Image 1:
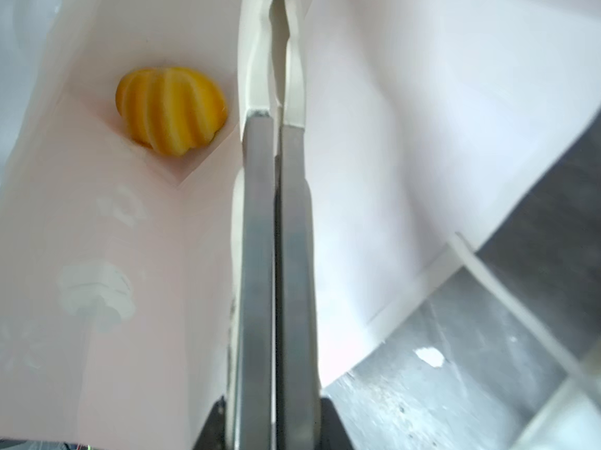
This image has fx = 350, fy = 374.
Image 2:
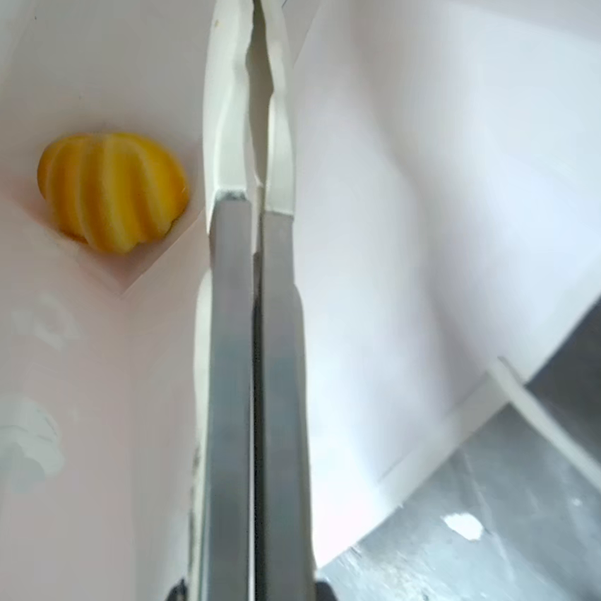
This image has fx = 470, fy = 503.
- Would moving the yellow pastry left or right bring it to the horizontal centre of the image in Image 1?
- Right
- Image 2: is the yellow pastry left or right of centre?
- Left
